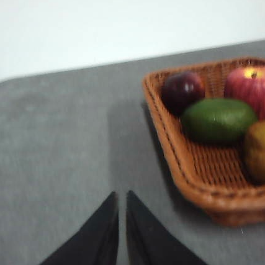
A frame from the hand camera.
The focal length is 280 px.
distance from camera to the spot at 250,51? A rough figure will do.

About 66 cm

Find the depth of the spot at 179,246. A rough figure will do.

About 8 cm

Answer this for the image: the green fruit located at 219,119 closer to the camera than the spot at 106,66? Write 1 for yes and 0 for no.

1

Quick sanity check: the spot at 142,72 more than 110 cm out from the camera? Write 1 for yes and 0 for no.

0

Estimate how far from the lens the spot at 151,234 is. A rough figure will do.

About 9 cm

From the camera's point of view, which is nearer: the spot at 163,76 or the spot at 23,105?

The spot at 163,76

